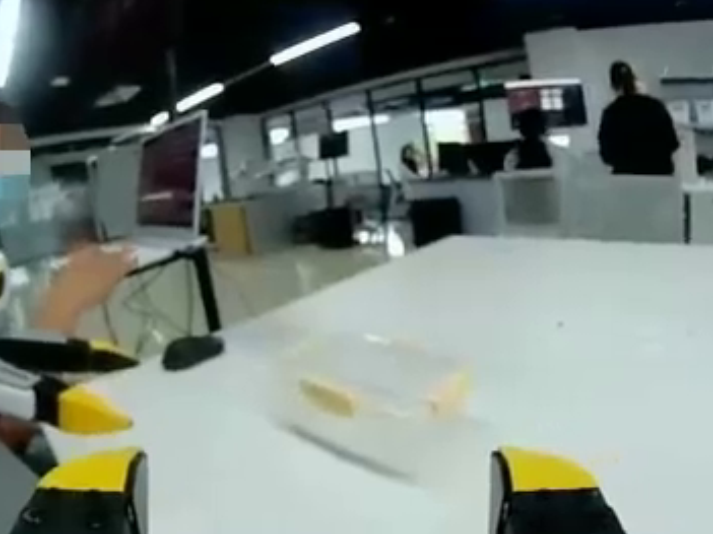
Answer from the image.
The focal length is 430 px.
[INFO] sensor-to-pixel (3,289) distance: 24 centimetres
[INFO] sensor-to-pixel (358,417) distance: 34 centimetres
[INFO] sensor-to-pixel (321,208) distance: 538 centimetres
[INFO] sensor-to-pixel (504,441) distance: 36 centimetres
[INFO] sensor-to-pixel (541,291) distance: 74 centimetres
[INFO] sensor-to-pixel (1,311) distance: 24 centimetres
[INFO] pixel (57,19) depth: 234 centimetres
